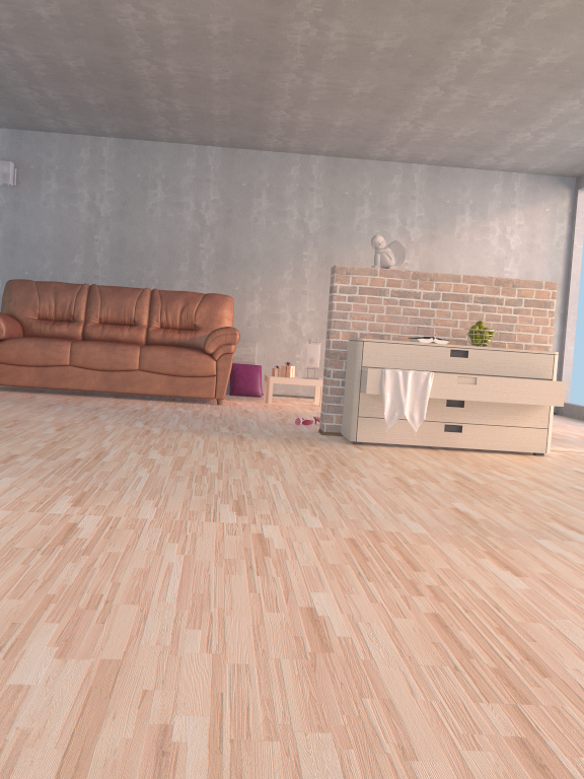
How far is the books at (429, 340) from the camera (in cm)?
533.2
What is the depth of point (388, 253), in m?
5.595
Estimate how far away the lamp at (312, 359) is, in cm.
834.1
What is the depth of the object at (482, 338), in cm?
541.6
